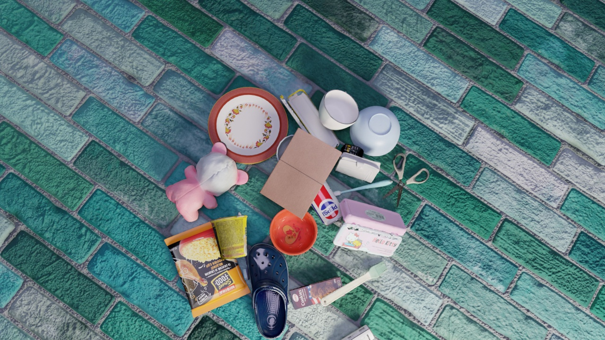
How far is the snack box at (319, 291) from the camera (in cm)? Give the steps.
Opposite edges: (291, 299), (342, 285)
True span across the line of sight ≈ 14.3 cm
Apparent span = √((342 - 291)² + (299 - 285)²) = 53 px
Focal length ≈ 430 px
Distance = focal length · true span / apparent span = 430 · 14.3 / 53 = 116.0 cm
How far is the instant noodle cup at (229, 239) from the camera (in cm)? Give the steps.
Opposite edges: (229, 217), (229, 259)
True span across the line of sight ≈ 11.2 cm
Apparent span = 259 - 217 = 42 px
Distance = focal length · true span / apparent span = 430 · 11.2 / 42 = 114.7 cm
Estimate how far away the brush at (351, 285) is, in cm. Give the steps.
Opposite edges: (322, 305), (385, 265)
True span across the line of sight ≈ 20.3 cm
Apparent span = √((385 - 322)² + (305 - 265)²) = 75 px
Distance = focal length · true span / apparent span = 430 · 20.3 / 75 = 116.4 cm
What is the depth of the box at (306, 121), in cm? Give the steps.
Opposite edges: (296, 90), (335, 147)
True span across the line of sight ≈ 19.8 cm
Apparent span = √((335 - 296)² + (147 - 90)²) = 69 px
Distance = focal length · true span / apparent span = 430 · 19.8 / 69 = 123.4 cm
